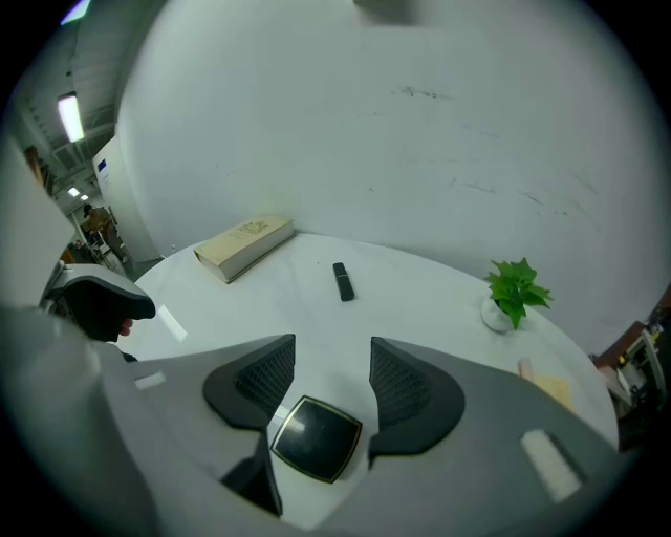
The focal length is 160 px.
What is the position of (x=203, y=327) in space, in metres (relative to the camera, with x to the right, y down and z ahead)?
(-0.212, 0.102, 0.200)

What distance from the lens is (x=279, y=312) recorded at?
0.754 ft

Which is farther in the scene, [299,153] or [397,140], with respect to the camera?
[299,153]

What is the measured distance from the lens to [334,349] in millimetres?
183

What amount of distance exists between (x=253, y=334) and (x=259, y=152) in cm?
41.2

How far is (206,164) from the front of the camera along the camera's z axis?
0.405 m

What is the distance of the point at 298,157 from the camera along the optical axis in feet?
1.023

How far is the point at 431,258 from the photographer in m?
0.334

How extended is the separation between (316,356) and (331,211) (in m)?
0.303

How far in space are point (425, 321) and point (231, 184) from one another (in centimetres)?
61.4

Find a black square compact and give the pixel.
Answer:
(317, 437)

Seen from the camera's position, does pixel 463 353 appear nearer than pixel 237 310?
Yes

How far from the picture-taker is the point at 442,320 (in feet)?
0.665

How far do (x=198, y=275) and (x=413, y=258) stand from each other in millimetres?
489

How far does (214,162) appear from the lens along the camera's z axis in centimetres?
39.0

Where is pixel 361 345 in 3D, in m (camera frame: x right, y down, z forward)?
(0.031, 0.103, 0.186)

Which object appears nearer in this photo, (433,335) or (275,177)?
(433,335)

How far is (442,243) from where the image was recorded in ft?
1.008
